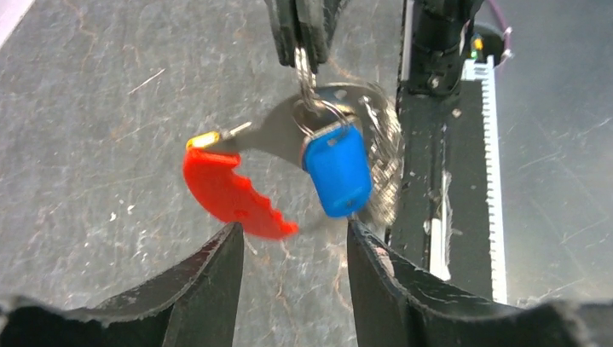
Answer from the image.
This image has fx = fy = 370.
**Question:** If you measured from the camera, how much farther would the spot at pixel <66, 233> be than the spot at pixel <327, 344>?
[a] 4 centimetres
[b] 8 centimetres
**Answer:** b

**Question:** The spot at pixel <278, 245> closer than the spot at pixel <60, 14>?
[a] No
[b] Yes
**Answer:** b

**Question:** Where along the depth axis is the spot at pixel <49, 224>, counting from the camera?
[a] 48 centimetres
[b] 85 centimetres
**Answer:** a

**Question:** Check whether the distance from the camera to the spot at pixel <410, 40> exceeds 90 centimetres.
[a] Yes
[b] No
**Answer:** b

